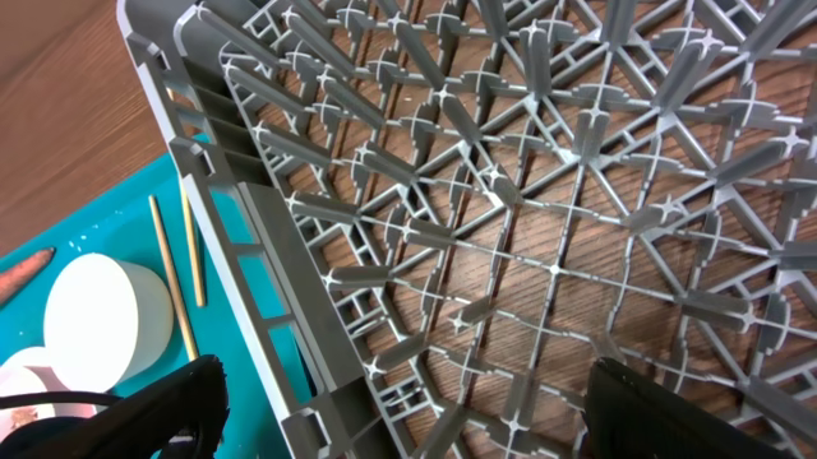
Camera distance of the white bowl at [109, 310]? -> approximately 0.348 m
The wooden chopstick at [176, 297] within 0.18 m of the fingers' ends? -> no
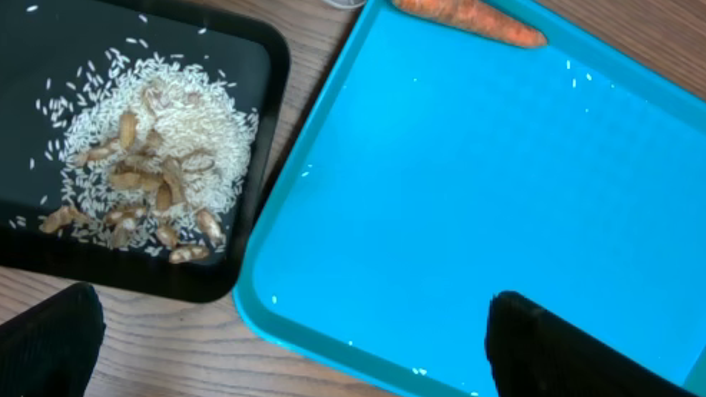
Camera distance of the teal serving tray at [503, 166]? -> approximately 0.354 m
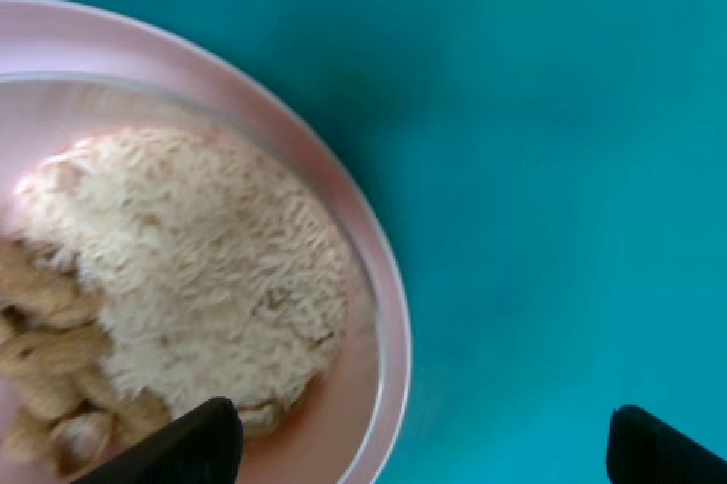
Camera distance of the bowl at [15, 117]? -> approximately 0.124 m
